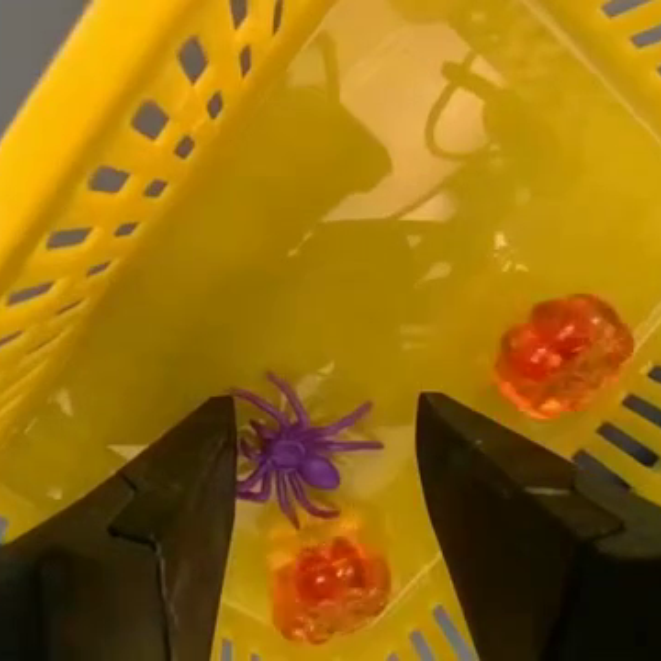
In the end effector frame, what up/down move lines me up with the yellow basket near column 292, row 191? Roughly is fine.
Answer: Approximately 0.04 m up.
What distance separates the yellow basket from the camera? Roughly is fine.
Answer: Roughly 0.10 m.
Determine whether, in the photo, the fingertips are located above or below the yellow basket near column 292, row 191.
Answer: The fingertips appear below the yellow basket near column 292, row 191 in the photo.
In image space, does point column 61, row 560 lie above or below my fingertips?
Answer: In the photo, point column 61, row 560 is below the fingertips.
